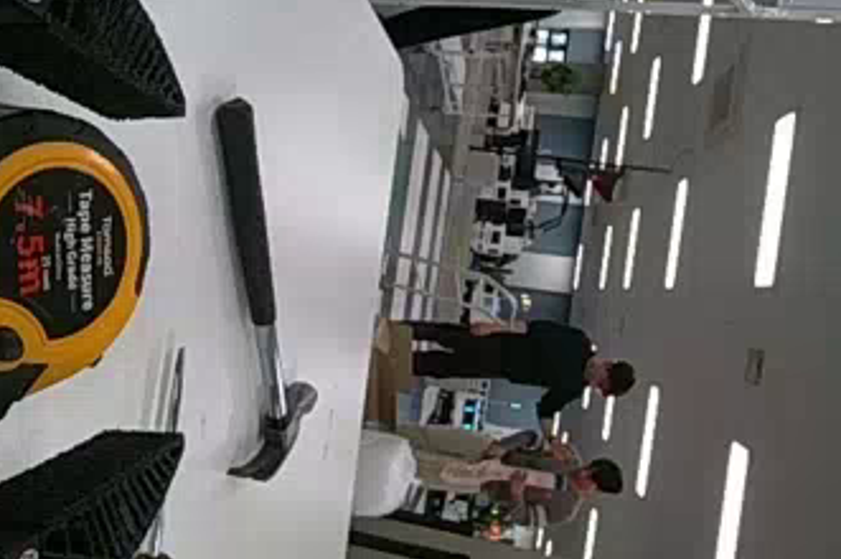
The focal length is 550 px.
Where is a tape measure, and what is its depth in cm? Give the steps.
Pixel: (39, 199)
Endpoints: (36, 390), (38, 113)
Apparent size = sqrt((38 - 36)^2 + (390 - 113)^2) = 277 px
Physical size ≈ 7.3 cm
Depth = focal length * physical size / apparent size = 550 * 7.3 / 277 = 14.5 cm
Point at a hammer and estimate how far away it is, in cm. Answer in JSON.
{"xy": [293, 397], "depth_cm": 41.7}
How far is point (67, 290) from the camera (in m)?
0.151
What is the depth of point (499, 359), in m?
3.583
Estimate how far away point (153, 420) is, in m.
0.266
